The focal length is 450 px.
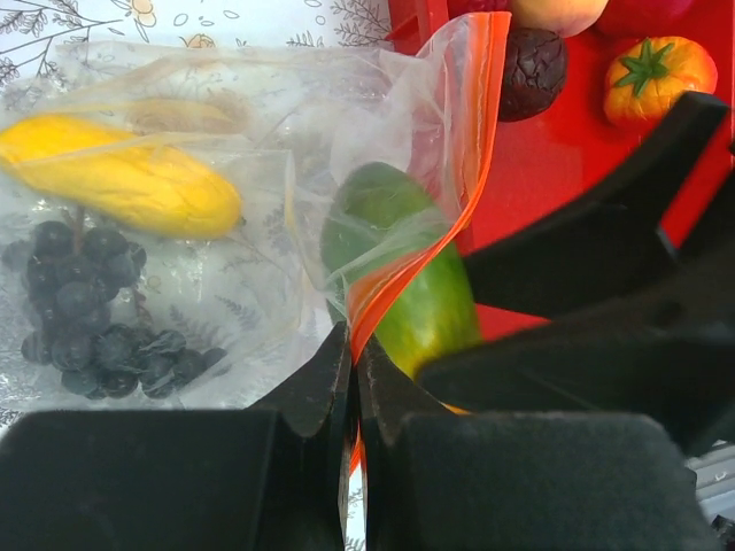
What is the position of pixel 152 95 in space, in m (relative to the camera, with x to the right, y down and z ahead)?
(-0.124, -0.111, 0.268)

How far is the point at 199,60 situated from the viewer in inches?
10.86

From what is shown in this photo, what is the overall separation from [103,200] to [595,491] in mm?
273

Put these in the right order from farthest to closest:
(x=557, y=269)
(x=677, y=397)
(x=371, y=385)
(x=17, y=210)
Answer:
1. (x=17, y=210)
2. (x=557, y=269)
3. (x=677, y=397)
4. (x=371, y=385)

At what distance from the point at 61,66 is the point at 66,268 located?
0.371 feet

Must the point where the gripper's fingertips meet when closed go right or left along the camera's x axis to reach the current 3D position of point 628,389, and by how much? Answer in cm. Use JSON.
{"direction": "right", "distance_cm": 8.2}

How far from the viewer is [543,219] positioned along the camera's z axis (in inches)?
7.22

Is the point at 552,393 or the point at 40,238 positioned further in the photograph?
the point at 40,238

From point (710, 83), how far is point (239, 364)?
41.1 cm

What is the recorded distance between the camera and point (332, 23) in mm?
305

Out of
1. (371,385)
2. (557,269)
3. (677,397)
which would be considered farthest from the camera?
(557,269)

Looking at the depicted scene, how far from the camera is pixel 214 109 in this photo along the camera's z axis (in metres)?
0.28

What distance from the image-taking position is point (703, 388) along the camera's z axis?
121 millimetres

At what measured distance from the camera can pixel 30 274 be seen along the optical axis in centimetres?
25.1

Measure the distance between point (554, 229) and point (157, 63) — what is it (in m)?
0.24

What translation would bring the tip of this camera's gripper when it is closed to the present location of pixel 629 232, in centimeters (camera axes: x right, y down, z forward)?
(10.6, -3.6, 2.3)

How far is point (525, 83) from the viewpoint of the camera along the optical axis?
298 millimetres

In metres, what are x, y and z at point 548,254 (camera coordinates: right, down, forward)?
(0.078, -0.010, 0.185)

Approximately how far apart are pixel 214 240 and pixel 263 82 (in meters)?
0.11

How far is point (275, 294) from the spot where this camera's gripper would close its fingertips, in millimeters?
182

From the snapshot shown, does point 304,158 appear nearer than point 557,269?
No

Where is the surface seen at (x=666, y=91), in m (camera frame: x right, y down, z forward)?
(0.237, -0.145, 0.342)

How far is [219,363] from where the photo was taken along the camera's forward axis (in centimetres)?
31.0

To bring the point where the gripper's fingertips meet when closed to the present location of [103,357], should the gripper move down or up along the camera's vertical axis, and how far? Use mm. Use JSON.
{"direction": "down", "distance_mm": 29}

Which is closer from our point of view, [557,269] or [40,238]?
[557,269]

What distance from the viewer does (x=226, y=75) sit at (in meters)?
0.28

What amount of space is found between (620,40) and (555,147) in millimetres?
121
